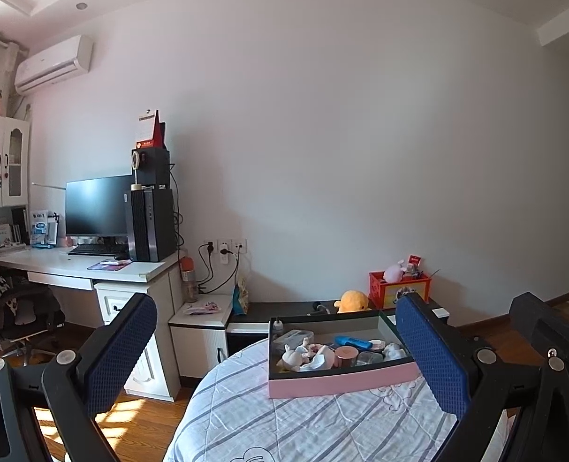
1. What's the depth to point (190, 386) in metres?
It's about 1.40 m away.
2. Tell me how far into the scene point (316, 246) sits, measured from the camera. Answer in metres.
About 1.68 m.
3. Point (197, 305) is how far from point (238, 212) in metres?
Best guess: 0.58 m.
